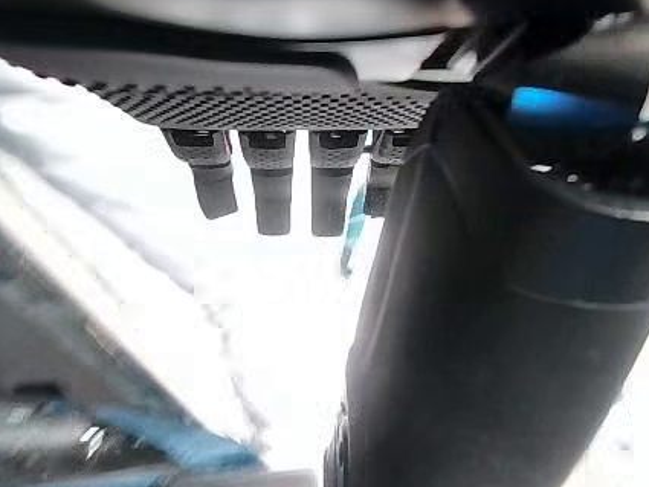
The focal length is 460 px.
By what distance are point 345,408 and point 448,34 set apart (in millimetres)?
53

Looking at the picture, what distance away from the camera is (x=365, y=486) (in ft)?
0.23

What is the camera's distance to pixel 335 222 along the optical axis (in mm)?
183

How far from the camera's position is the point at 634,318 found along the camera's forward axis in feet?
0.15

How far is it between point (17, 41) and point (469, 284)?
0.183ft

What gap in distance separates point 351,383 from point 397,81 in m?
0.04

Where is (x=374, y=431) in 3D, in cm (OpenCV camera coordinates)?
(0.7, 2.7, 6.4)

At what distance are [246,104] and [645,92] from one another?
5.8 cm

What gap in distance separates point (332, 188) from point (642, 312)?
12.2 cm

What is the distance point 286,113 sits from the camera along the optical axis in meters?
0.09

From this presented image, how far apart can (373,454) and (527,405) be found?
2.4cm

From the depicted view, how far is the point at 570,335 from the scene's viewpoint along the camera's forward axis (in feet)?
0.16

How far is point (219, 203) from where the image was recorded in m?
0.18

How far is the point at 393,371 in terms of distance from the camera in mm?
60

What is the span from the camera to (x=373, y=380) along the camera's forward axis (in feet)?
0.21

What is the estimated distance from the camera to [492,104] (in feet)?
0.17

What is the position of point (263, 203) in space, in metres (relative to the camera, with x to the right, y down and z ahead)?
(-0.023, -0.014, 0.174)

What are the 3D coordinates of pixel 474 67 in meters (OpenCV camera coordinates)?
(0.018, -0.021, 0.060)
